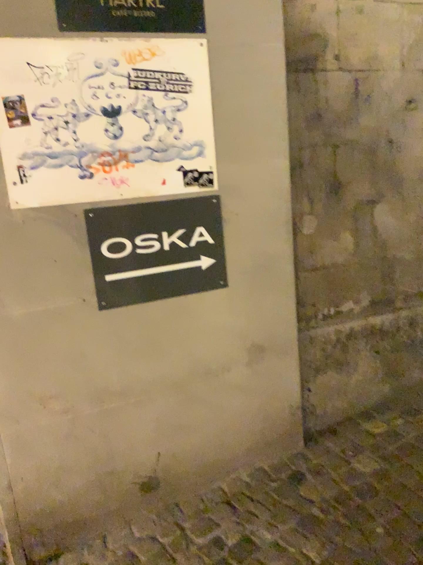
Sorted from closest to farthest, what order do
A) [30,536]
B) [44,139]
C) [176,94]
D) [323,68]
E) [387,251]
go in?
1. [44,139]
2. [176,94]
3. [30,536]
4. [323,68]
5. [387,251]

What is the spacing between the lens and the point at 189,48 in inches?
69.8

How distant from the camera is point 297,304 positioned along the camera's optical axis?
2.19 metres

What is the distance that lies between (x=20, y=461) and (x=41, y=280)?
0.72 metres

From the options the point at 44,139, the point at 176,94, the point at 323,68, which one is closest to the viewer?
the point at 44,139

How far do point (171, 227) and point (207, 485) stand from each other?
3.92ft

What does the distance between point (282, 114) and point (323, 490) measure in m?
1.61

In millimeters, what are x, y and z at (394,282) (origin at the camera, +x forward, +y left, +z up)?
(2438, -958, -32)

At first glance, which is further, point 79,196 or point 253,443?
point 253,443

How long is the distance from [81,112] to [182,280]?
0.74 m

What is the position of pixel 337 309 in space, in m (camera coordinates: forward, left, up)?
(2.34, -0.63, -0.16)

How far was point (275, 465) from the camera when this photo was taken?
87.4 inches

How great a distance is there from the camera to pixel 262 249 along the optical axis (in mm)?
2047

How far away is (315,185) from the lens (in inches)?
86.1

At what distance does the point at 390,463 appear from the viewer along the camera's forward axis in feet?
6.93

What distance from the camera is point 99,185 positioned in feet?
5.76

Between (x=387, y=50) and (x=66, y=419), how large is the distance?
7.13 feet

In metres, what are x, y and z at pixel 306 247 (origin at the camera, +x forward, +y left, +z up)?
(2.21, -0.45, 0.14)

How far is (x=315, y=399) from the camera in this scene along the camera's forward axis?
237 cm

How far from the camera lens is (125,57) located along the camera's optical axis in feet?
5.59

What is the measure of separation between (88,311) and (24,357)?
290mm

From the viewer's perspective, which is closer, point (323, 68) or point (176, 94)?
point (176, 94)
